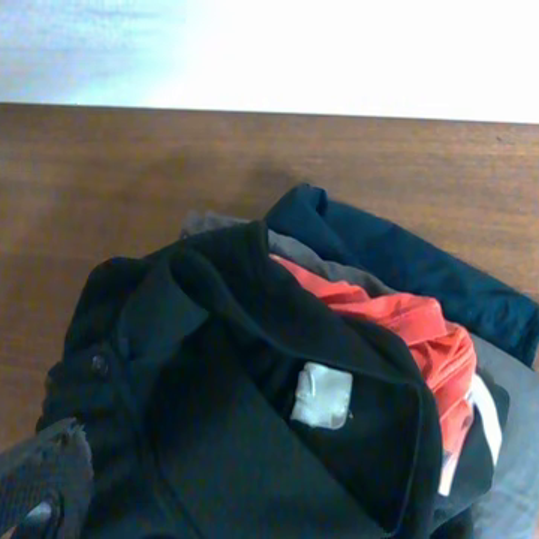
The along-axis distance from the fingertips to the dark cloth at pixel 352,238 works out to 29.2 centimetres.
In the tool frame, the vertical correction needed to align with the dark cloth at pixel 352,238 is 7.7 centimetres down.
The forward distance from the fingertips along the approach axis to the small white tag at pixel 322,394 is 11.2 centimetres.
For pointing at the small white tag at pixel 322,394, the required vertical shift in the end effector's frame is down.
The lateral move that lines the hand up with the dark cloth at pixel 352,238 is 1.9 centimetres right.
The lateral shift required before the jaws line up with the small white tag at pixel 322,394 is 0.3 centimetres left.
